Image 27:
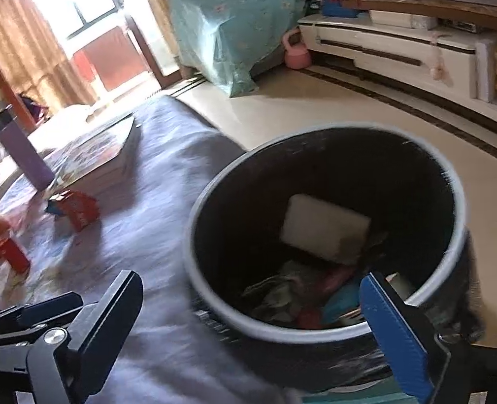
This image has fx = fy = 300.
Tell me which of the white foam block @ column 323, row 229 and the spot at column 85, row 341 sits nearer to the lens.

the spot at column 85, row 341

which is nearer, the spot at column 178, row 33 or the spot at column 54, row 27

the spot at column 178, row 33

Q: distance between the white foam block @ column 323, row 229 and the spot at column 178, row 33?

approx. 2337 millimetres

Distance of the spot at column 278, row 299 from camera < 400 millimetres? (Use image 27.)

yes

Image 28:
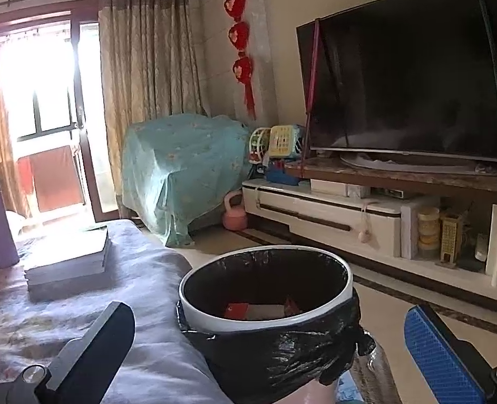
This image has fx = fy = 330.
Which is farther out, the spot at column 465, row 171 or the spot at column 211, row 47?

the spot at column 211, row 47

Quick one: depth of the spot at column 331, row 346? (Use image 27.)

approx. 131 millimetres

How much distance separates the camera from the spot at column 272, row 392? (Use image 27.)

approx. 176 millimetres

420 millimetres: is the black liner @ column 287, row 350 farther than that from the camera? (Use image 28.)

no

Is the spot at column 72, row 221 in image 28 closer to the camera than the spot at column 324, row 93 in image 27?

no

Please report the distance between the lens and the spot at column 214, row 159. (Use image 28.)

approx. 2045 millimetres

